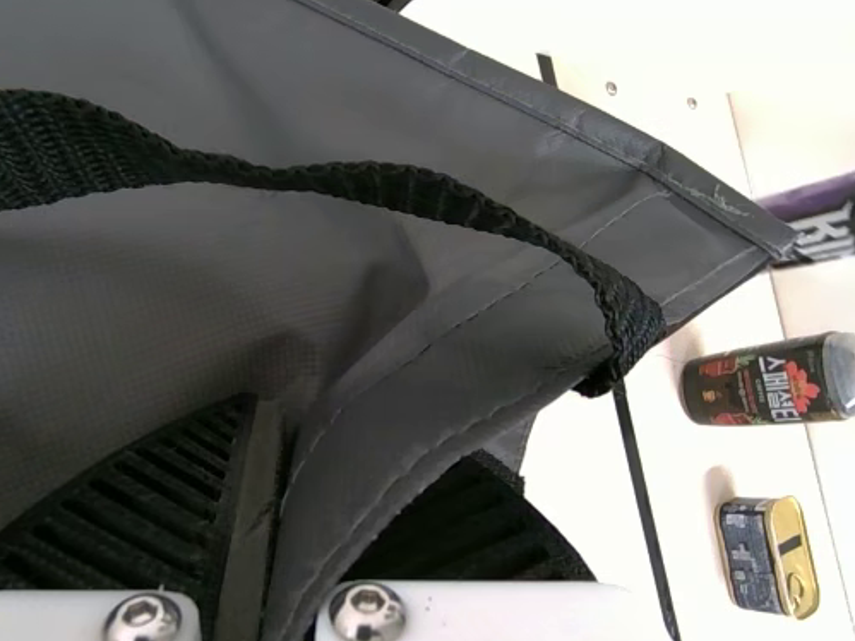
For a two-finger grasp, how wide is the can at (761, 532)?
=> 7.3 centimetres
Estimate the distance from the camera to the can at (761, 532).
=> 55.7 centimetres
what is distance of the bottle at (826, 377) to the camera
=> 49.6 centimetres
